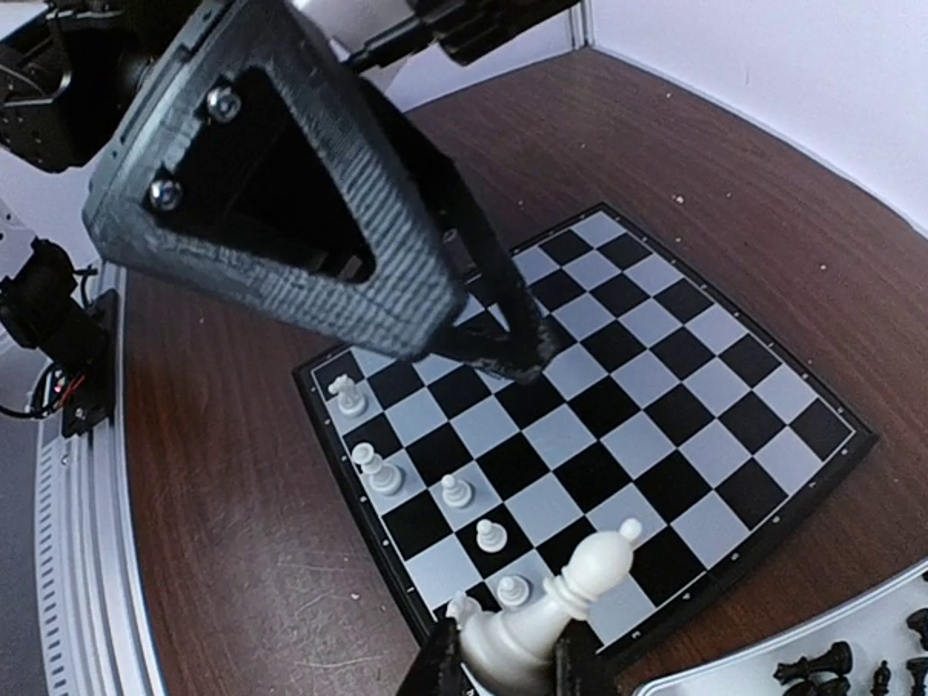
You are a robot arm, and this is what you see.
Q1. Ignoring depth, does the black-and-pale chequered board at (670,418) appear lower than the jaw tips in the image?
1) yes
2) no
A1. 2

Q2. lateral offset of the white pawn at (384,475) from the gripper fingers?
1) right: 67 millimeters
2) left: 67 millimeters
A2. 2

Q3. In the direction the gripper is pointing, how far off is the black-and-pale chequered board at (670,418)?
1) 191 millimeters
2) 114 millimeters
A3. 1

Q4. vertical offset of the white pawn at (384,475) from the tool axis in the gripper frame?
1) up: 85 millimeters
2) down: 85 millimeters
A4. 2

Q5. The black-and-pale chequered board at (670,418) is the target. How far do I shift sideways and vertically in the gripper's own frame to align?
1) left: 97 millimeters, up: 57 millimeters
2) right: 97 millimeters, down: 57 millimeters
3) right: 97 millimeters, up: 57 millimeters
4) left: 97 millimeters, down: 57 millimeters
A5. 2

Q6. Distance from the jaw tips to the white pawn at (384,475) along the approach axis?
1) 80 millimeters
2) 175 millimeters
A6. 2

